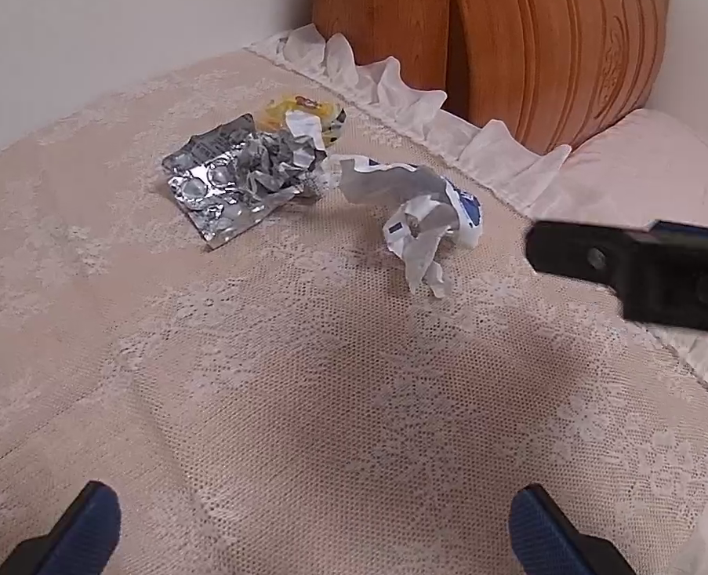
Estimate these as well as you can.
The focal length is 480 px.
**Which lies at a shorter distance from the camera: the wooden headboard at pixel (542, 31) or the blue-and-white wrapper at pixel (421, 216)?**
blue-and-white wrapper

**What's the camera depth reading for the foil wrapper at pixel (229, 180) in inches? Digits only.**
12.7

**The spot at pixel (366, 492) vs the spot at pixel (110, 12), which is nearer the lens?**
spot at pixel (366, 492)

